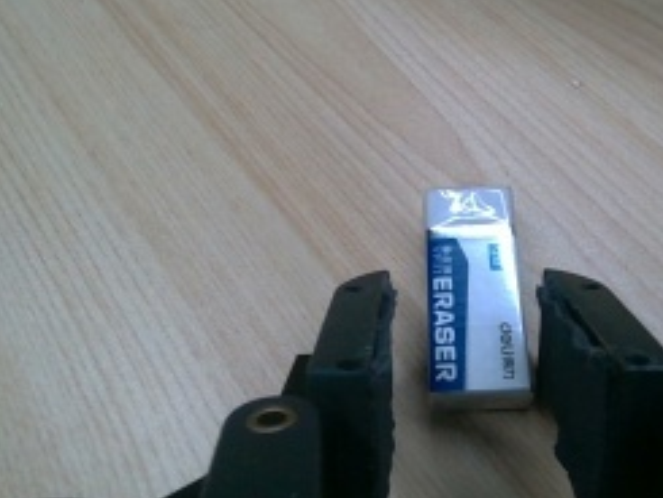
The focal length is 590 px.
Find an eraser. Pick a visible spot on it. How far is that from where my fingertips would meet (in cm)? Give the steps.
Where the fingertips would meet: at (465, 310), depth ≈ 11.2 cm
Eraser: at (469, 293), depth ≈ 10.6 cm
Ahead = object depth − fingertip depth = 10.6 − 11.2 = -0.6 cm
Right of the fingertips ≈ 0.0 cm
Down from the fingertips ≈ -0.3 cm
Total distance = √(ahead² + right² + down²) = √((-0.6)² + 0.0² + (-0.3)²) = 0.7 cm
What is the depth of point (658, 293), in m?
0.117
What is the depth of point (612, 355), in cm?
7.0
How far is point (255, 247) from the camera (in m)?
0.127
